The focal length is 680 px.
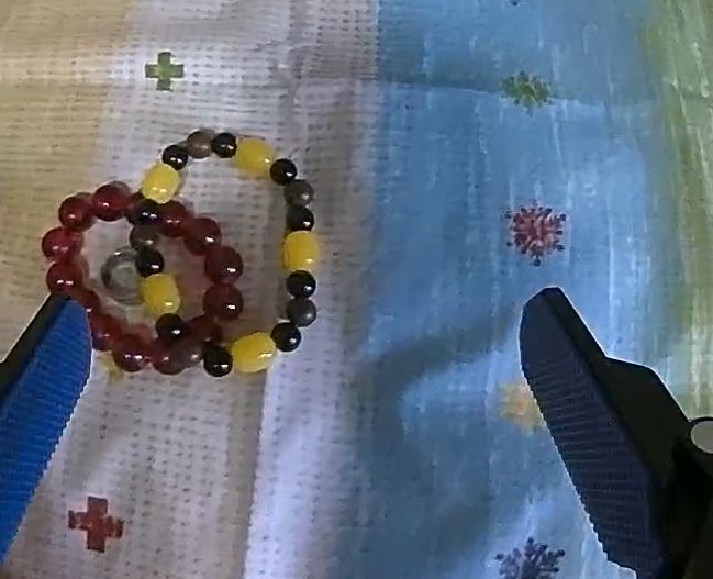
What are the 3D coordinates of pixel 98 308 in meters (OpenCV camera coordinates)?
(-0.090, 0.009, 0.226)

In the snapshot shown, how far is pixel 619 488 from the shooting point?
0.085m

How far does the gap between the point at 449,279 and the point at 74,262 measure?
0.438ft

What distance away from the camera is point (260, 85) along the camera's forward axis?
0.820 feet

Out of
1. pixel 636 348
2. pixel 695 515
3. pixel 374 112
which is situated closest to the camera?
pixel 695 515

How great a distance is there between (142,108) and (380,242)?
0.107 metres

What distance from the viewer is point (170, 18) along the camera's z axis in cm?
25.9

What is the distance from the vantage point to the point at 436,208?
23.7cm

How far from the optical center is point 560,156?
0.798ft

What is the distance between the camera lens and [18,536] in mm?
206

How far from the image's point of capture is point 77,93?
25.0cm

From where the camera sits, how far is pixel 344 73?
25.1 centimetres

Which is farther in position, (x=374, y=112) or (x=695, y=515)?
(x=374, y=112)

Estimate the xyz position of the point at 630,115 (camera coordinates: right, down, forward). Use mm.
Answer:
(110, -65, 248)

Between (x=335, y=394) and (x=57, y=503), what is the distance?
0.337ft

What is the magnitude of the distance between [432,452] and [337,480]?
0.102 ft

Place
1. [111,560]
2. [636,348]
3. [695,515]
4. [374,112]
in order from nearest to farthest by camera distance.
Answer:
1. [695,515]
2. [111,560]
3. [636,348]
4. [374,112]

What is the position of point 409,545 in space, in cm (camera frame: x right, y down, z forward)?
(1.7, 8.3, 20.5)

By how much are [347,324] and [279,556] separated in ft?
0.265

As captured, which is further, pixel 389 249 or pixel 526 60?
pixel 526 60

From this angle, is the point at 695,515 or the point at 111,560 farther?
the point at 111,560

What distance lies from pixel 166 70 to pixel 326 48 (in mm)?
65

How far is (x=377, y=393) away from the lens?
0.725 ft
